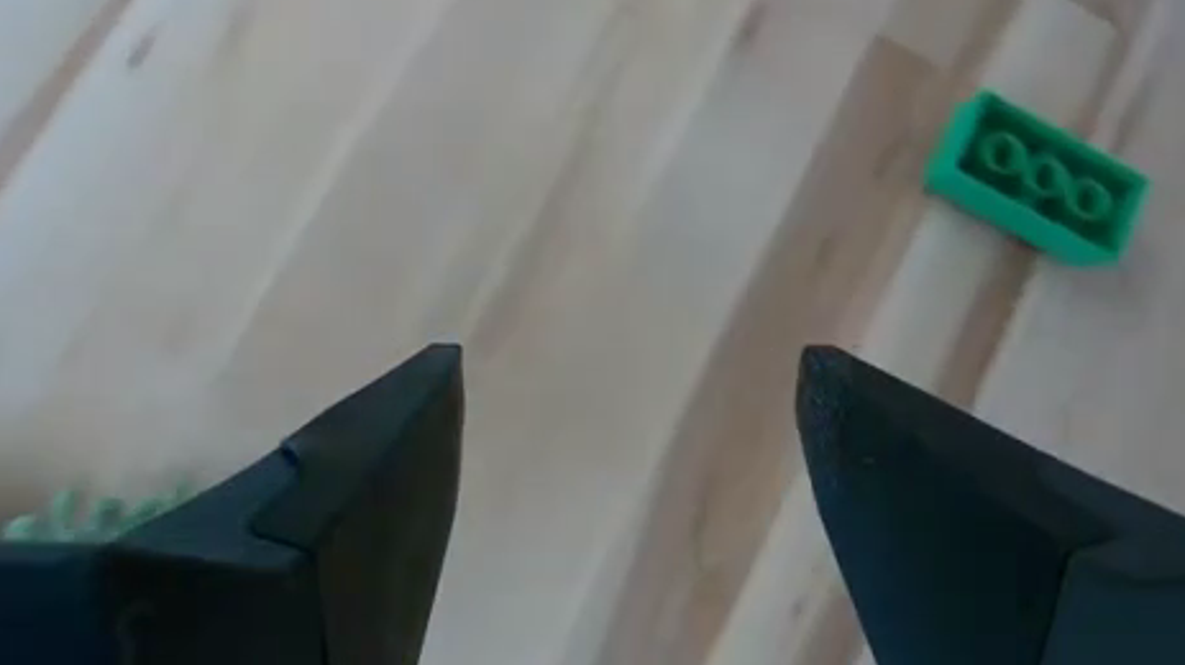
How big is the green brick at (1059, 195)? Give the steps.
True size ≈ 6.9 cm
Edges: (942, 132), (1131, 234)
Size in the image = sqrt((1131 - 942)^2 + (234 - 132)^2) = 215 px
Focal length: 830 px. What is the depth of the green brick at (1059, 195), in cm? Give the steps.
Distance = focal length * true size / size in the image = 830 * 6.9 / 215 = 26.6 cm
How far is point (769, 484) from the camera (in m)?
0.27
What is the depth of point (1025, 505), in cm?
6.7
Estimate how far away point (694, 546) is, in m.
0.26
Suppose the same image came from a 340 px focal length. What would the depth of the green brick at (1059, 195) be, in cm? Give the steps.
Distance = focal length * true size / size in the image = 340 * 6.9 / 215 = 10.9 cm
